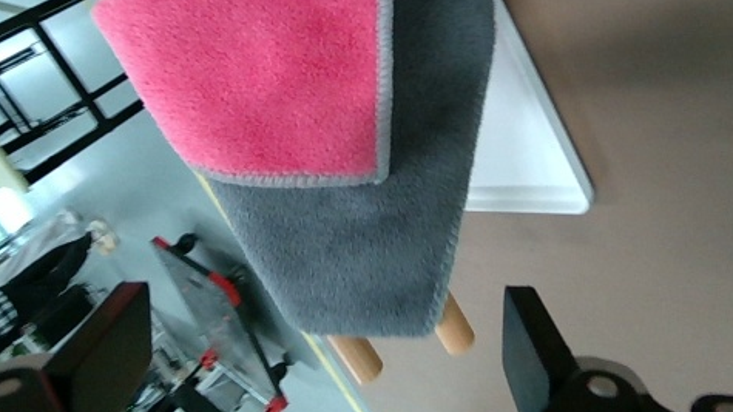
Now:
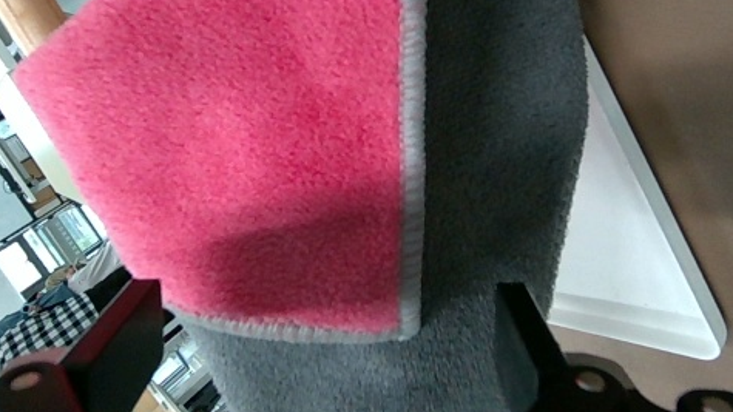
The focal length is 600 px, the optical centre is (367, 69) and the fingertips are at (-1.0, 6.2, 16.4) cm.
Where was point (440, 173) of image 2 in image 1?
[399, 73]
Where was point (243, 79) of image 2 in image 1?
[271, 5]
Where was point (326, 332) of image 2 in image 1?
[327, 178]
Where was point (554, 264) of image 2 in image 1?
[474, 137]
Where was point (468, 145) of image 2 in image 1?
[416, 55]
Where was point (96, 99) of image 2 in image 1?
[164, 22]
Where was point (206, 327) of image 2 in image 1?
[239, 185]
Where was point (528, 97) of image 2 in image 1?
[456, 22]
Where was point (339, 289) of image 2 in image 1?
[336, 146]
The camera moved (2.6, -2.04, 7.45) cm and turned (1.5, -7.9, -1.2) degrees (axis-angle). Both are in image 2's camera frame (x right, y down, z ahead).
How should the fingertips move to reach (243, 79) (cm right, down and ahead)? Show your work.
Match in image 1: (271, 5)
Lens distortion: small
Corrected for the turn = (271, 5) rotated by (-1.5, 7.9, 1.2) degrees = (356, 20)
Shift in x = 356 - 243 = 113 px
Pixels from centre = 356 - 367 = -11 px
Depth = (focal length * move right - pixels from centre * move ahead) / shift = (600 * 2.6 - (-11) * 7.45) / 113 = (1560 - (-81.95)) / 113 = 1641.95 / 113 = 14.5 cm
Right of the camera = (x - centre x) * depth / focal length = (243 - 367) * 14.5 / 600 = -3.0 cm
Down from the camera = (y - centre y) * depth / focal length = (79 - 69) * 14.5 / 600 = 0.2 cm
From the fingertips = (right, down, depth) - fingertips = (-3.0, 0.2, 14.5) - (-1.0, 6.2, 16.4) = (-2.0, -6.0, -1.9) cm
Between the fingers? no
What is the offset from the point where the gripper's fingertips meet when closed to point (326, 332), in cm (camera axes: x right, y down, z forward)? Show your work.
Match in image 1: (327, 178)
Lens distortion: small
Corrected for the turn = (327, 178) rotated by (-1.5, 7.9, 1.2) degrees = (407, 194)
Shift in y = 194 - 332 = -138 px
Pixels from centre = 194 - 69 = 125 px
Depth = (focal length * move down - pixels from centre * move ahead) / shift = (600 * (-2.04) - 125 * 7.45) / (-138) = (-1224 - 931.25) / (-138) = -2155.25 / (-138) = 15.6 cm
Right of the camera = (x - centre x) * depth / focal length = (326 - 367) * 15.6 / 600 = -1.1 cm
Down from the camera = (y - centre y) * depth / focal length = (332 - 69) * 15.6 / 600 = 6.8 cm
From the fingertips = (right, down, depth) - fingertips = (-1.1, 6.8, 15.6) - (-1.0, 6.2, 16.4) = (-0.1, 0.6, -0.8) cm
Between the fingers? yes
